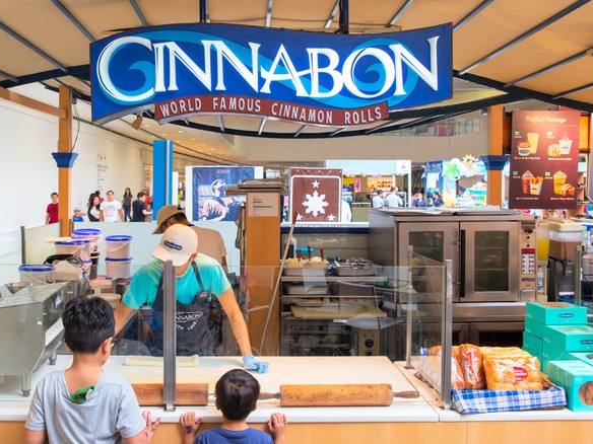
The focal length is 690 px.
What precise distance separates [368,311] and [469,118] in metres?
20.9

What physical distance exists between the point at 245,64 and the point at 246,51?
9 cm

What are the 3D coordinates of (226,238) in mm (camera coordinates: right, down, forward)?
(-1129, 272, 11101)

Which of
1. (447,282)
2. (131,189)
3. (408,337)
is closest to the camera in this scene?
(447,282)

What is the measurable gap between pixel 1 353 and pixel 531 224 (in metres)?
5.49

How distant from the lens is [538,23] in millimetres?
5294

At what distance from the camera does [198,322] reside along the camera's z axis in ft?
12.7

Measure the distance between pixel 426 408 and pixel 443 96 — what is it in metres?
2.22

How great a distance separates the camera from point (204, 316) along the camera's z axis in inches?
154

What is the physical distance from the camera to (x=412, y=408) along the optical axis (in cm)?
359

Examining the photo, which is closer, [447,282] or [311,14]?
[447,282]

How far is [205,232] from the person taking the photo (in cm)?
671

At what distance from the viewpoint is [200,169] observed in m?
15.4

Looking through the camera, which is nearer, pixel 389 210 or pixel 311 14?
pixel 311 14

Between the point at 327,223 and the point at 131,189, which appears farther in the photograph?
the point at 131,189

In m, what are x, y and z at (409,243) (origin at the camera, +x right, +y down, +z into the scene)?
(1.14, 0.22, 7.01)

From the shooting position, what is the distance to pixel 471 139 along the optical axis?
82.6ft

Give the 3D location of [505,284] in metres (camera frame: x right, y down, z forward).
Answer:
(2.16, 0.65, 7.22)

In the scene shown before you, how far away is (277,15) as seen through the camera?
6.26 meters

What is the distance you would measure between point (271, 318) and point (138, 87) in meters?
1.81

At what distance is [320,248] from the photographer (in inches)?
289

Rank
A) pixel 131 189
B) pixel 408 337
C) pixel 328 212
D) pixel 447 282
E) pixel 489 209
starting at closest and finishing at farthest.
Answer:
1. pixel 447 282
2. pixel 408 337
3. pixel 489 209
4. pixel 328 212
5. pixel 131 189

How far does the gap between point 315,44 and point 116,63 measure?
1.37 meters
